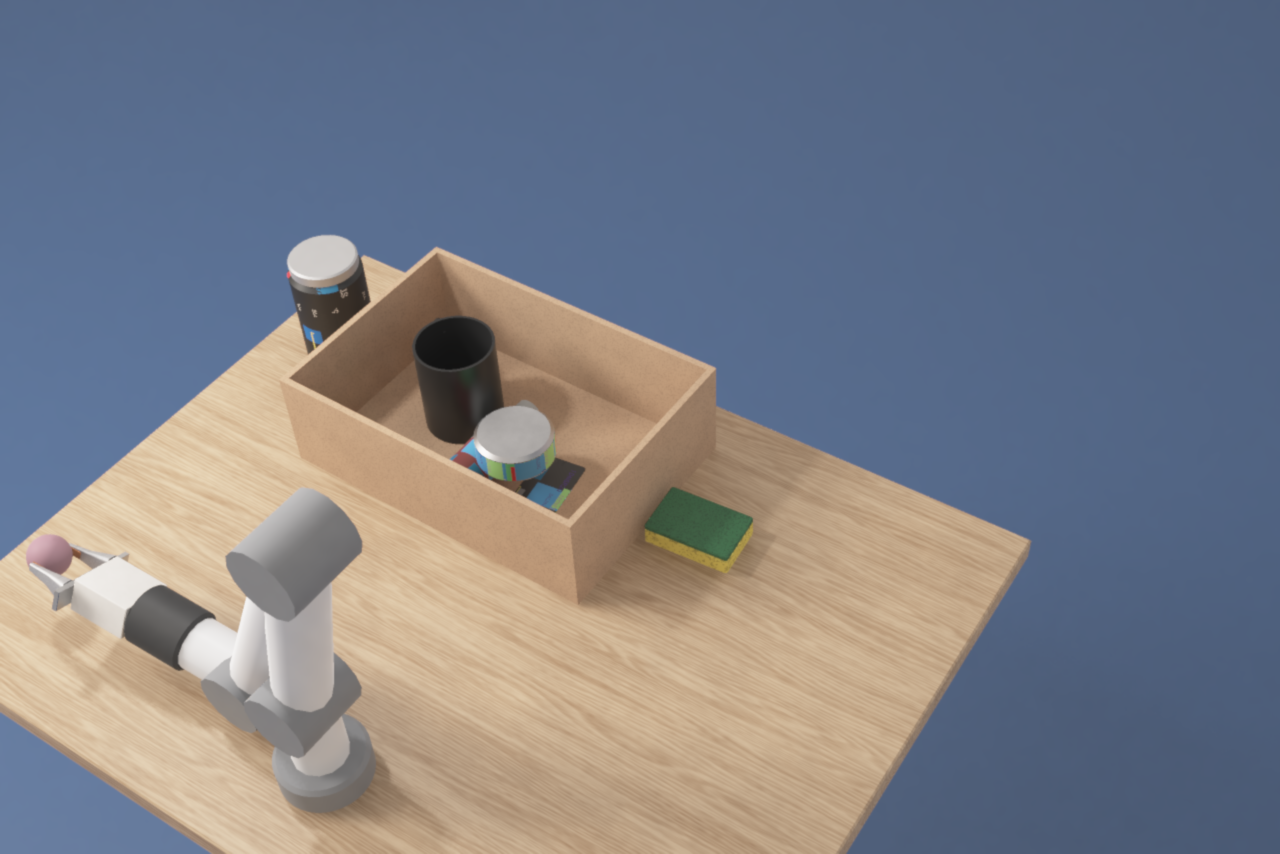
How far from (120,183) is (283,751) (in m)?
2.349

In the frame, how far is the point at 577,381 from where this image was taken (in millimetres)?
1753

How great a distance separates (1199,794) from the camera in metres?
2.231

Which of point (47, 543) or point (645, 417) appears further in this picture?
point (645, 417)

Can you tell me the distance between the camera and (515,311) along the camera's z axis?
1737 mm

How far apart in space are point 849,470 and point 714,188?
67.80 inches

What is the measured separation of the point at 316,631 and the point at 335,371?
1.752ft

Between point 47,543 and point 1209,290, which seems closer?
point 47,543

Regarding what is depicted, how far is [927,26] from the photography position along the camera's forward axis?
3.708 m

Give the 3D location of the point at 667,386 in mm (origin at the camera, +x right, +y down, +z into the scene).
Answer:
(30, -44, 1660)

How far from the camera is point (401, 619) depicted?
5.047ft

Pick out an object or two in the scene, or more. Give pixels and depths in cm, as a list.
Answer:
- sponge [699,529]: 157.3 cm
- ball [50,553]: 147.8 cm

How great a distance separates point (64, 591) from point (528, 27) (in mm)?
2600

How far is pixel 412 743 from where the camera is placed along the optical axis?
1.436 m

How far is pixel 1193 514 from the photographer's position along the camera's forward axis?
2603 mm

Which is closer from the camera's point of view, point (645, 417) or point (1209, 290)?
point (645, 417)

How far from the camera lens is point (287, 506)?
114.1 cm

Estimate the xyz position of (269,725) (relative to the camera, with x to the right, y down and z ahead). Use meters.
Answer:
(-0.317, 0.256, 1.313)
